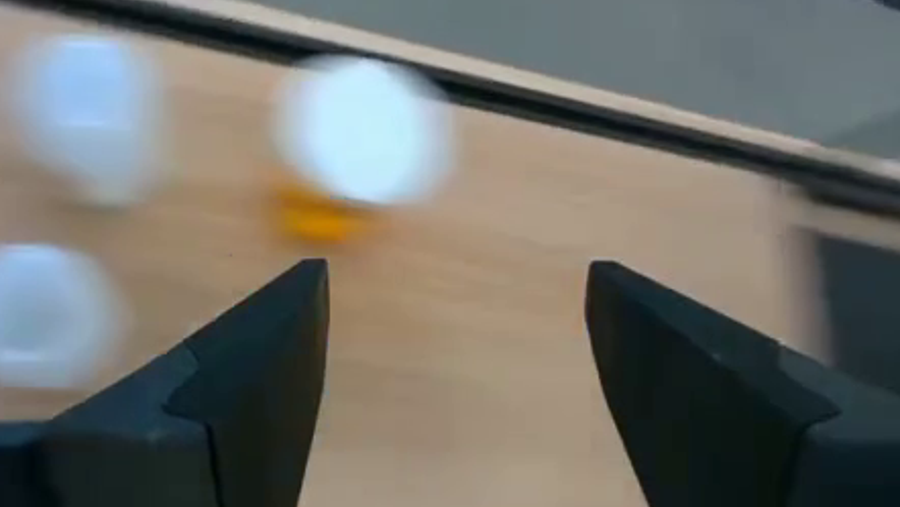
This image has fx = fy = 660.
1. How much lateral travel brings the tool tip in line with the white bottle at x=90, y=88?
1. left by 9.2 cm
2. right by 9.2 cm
1. left by 9.2 cm
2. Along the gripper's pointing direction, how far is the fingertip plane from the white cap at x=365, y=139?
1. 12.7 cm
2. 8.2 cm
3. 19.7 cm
2. 8.2 cm
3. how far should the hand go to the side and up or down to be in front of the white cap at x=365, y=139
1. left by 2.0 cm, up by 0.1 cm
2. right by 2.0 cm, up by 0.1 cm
1. left by 2.0 cm, up by 0.1 cm
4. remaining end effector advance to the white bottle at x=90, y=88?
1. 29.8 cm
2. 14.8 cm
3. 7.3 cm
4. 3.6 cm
3. 7.3 cm
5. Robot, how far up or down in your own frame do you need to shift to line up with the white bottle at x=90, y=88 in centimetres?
Up by 1.7 cm.
